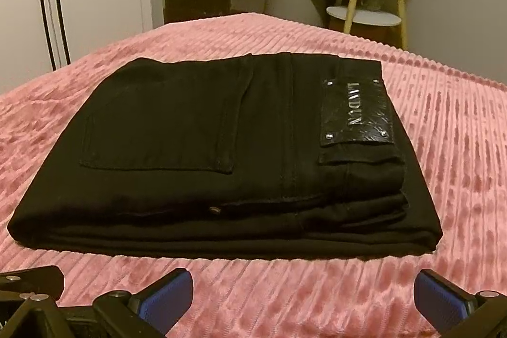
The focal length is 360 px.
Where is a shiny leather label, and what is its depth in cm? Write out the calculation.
Pixel: (354, 103)
Opposite edges: (321, 111), (391, 108)
Apparent size = √((391 - 321)² + (111 - 108)²) = 70 px
Actual size ≈ 5.8 cm
Depth = focal length × actual size / apparent size = 360 × 5.8 / 70 = 29.8 cm
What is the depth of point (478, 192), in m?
0.30
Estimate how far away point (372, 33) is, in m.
1.69
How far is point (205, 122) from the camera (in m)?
0.28
